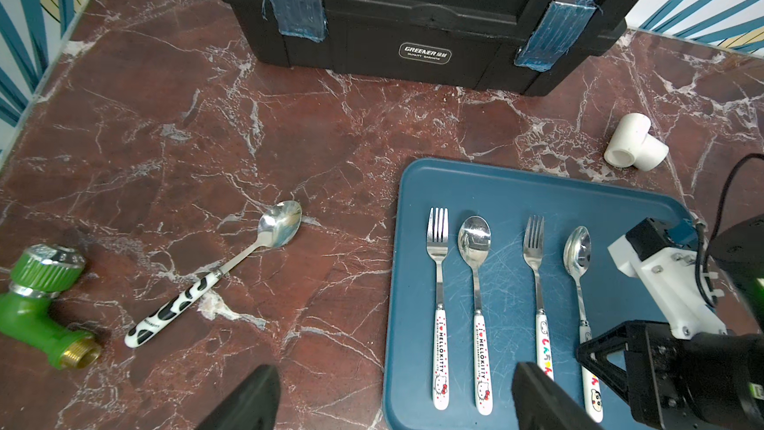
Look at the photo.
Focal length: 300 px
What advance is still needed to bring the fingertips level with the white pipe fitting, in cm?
29.8
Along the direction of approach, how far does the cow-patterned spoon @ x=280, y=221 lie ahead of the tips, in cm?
18.5
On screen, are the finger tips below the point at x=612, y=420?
no
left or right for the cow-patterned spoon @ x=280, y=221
left
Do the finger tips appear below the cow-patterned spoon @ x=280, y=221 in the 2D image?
yes
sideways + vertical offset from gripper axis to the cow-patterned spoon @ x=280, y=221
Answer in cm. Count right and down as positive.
[-11.0, 5.0]
